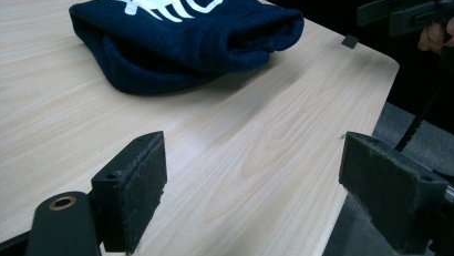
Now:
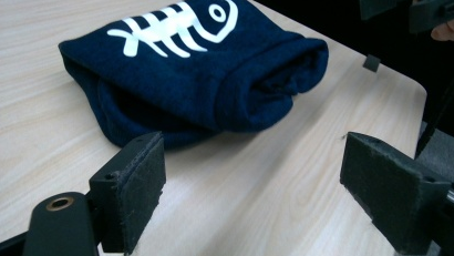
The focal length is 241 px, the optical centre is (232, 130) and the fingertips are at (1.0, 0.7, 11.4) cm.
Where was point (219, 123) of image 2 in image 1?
[204, 61]
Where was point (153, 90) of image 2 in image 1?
[149, 38]
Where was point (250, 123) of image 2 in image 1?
[228, 58]
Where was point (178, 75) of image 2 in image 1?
[171, 30]
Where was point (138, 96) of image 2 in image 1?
[137, 44]
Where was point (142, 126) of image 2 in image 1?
[140, 68]
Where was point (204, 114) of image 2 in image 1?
[191, 55]
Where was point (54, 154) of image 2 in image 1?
[66, 93]
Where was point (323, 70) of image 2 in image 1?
[299, 34]
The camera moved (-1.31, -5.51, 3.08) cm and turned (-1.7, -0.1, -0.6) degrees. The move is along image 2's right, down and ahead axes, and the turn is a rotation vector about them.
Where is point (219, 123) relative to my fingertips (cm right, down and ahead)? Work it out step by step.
Same point in image 1: (204, 61)
Lens distortion: small
Without the rotation = (204, 61) rotated by (1.7, 0.1, 0.6) degrees = (205, 53)
Parallax in y = 53 - 123 = -70 px
Pixels from centre = 53 - 130 = -77 px
Depth = (focal length * move down - pixels from centre * move ahead) / parallax = (241 * (-5.51) - (-77) * 3.08) / (-70) = (-1327.91 - (-237.16)) / (-70) = -1090.75 / (-70) = 15.6 cm
Right of the camera = (x - centre x) * depth / focal length = (219 - 232) * 15.6 / 241 = -0.8 cm
Down from the camera = (y - centre y) * depth / focal length = (123 - 130) * 15.6 / 241 = -0.5 cm
From the fingertips = (right, down, depth) - fingertips = (-0.8, -0.5, 15.6) - (1.0, 0.7, 11.4) = (-1.8, -1.2, 4.2) cm
Is that point where the fingertips would close? no
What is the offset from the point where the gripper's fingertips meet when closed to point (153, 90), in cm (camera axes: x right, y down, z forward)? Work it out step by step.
Same point in image 1: (149, 38)
Lens distortion: small
Without the rotation = (149, 38) rotated by (1.7, 0.1, 0.6) degrees = (149, 29)
Parallax in y = 29 - 90 = -61 px
Pixels from centre = 29 - 130 = -101 px
Depth = (focal length * move down - pixels from centre * move ahead) / parallax = (241 * (-5.51) - (-101) * 3.08) / (-61) = (-1327.91 - (-311.08)) / (-61) = -1016.83 / (-61) = 16.7 cm
Right of the camera = (x - centre x) * depth / focal length = (153 - 232) * 16.7 / 241 = -5.5 cm
Down from the camera = (y - centre y) * depth / focal length = (90 - 130) * 16.7 / 241 = -2.8 cm
From the fingertips = (right, down, depth) - fingertips = (-5.5, -2.8, 16.7) - (1.0, 0.7, 11.4) = (-6.5, -3.5, 5.3) cm
Is that point where the fingertips would close? no
